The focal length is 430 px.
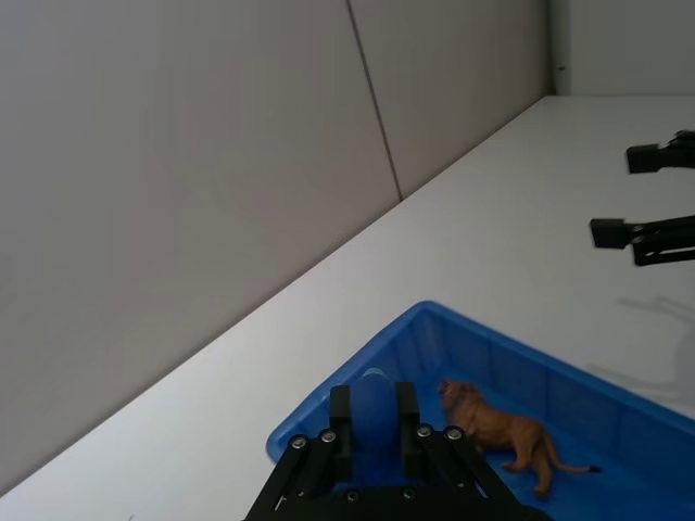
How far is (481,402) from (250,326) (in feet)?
0.97

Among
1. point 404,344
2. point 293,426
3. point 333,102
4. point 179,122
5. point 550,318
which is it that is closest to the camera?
point 293,426

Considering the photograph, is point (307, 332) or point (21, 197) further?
point (307, 332)

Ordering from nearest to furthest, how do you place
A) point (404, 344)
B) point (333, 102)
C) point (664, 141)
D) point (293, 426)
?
point (293, 426) < point (404, 344) < point (333, 102) < point (664, 141)

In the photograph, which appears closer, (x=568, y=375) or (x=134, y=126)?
(x=568, y=375)

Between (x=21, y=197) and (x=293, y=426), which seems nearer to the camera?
(x=293, y=426)

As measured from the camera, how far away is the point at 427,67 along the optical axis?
0.63 m

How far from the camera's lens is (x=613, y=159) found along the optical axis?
595mm

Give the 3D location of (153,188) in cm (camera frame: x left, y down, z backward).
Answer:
(20.0, -6.7, -43.5)

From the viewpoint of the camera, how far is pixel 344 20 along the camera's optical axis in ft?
1.73

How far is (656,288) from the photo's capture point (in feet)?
1.29

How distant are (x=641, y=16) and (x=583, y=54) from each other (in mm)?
97

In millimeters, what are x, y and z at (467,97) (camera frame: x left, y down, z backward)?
(-195, -259, -703)

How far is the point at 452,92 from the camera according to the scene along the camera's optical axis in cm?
67.7

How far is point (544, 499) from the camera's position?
27.7cm

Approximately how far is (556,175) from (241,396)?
0.51 meters

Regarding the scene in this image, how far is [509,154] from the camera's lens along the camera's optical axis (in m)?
0.69

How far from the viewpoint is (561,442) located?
30.1 centimetres

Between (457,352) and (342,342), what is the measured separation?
13.8 cm

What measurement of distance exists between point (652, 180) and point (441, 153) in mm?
296

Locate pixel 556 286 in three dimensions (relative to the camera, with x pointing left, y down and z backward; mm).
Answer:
(-211, 33, -434)

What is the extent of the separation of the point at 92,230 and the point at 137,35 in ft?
0.62

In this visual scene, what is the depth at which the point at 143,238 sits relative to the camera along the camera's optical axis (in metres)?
0.44
